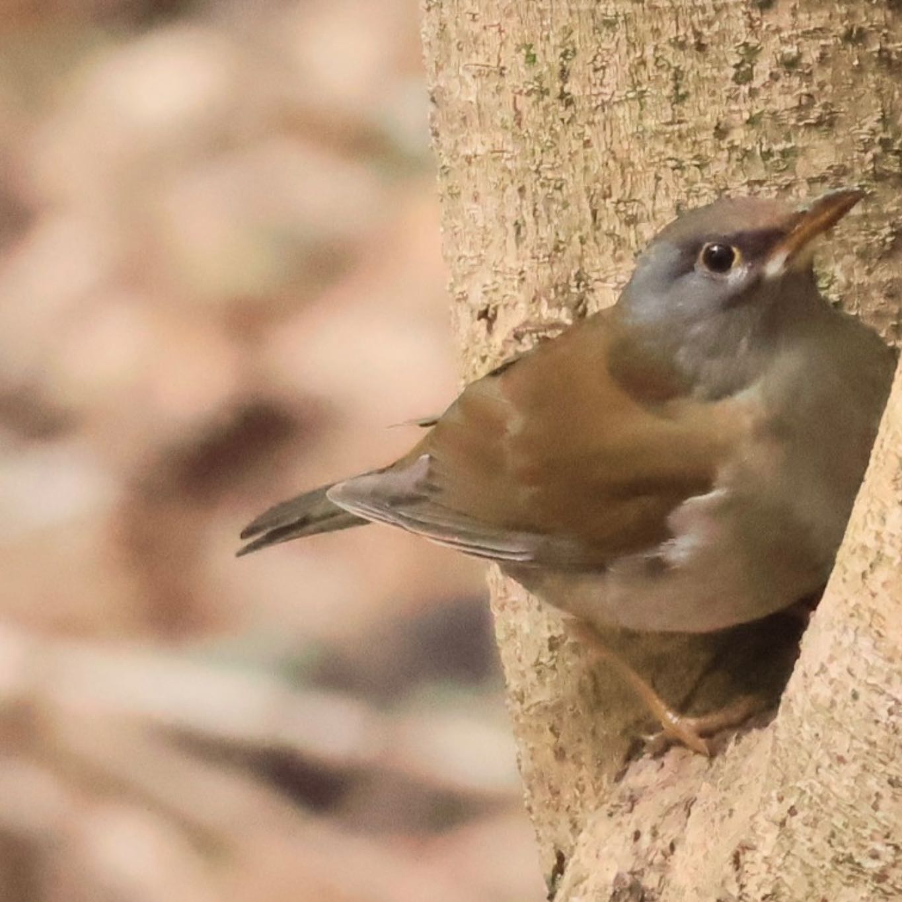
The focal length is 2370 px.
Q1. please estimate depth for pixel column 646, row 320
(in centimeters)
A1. About 57.4 cm from the camera.

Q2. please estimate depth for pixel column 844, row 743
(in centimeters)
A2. About 46.2 cm from the camera.

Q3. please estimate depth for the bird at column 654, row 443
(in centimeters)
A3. About 56.8 cm from the camera.

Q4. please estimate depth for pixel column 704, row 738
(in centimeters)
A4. About 56.1 cm from the camera.

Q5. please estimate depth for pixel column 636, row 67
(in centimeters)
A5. About 56.4 cm from the camera.

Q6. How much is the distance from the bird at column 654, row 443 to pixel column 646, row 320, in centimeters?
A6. About 3.0 cm, straight-line.

